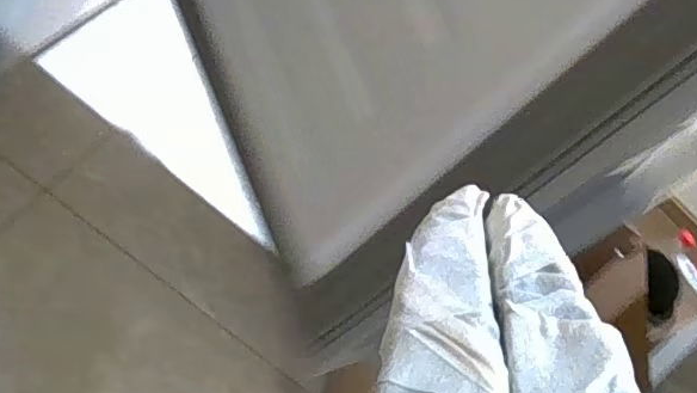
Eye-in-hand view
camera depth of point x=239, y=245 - 1.49 m
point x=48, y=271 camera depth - 1.28 m
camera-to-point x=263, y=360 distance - 1.38 m
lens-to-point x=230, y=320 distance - 1.39 m
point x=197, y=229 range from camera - 1.46 m
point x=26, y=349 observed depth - 1.19 m
